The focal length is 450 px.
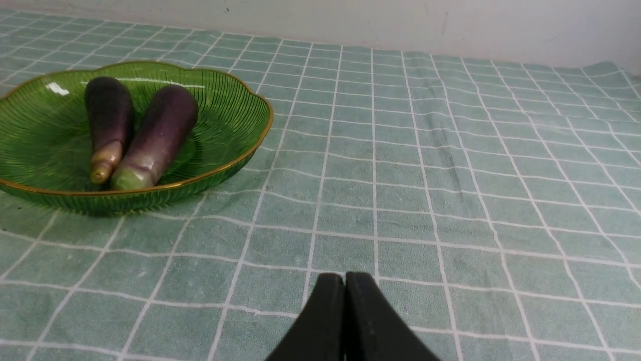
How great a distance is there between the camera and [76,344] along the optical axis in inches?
10.14

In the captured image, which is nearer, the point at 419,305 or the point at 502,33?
the point at 419,305

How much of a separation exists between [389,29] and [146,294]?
58.2 centimetres

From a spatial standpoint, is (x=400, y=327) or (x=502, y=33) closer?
(x=400, y=327)

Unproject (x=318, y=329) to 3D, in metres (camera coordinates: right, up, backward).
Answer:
(-0.002, -0.027, -0.086)

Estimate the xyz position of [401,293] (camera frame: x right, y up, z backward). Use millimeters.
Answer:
(49, -71, -308)

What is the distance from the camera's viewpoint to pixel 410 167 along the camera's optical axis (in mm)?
444

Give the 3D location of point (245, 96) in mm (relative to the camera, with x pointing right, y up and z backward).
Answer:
(-87, 94, -465)

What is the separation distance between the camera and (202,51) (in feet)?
2.16

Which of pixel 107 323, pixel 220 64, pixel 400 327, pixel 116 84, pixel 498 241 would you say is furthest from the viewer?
pixel 220 64

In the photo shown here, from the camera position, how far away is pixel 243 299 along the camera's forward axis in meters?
0.29

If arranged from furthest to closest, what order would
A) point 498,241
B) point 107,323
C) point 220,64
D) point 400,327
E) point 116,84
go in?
point 220,64 → point 116,84 → point 498,241 → point 107,323 → point 400,327

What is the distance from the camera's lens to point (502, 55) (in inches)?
29.11

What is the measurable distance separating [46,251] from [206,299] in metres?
0.12

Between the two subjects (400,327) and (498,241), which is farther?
(498,241)

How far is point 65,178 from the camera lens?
0.38 m

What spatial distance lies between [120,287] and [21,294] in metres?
0.06

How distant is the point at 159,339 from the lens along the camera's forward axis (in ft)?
0.87

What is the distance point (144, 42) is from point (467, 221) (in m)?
0.54

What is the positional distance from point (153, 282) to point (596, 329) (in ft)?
0.96

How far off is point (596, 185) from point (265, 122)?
1.068 feet

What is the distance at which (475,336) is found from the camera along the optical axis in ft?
0.94

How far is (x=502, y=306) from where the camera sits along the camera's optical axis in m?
0.31
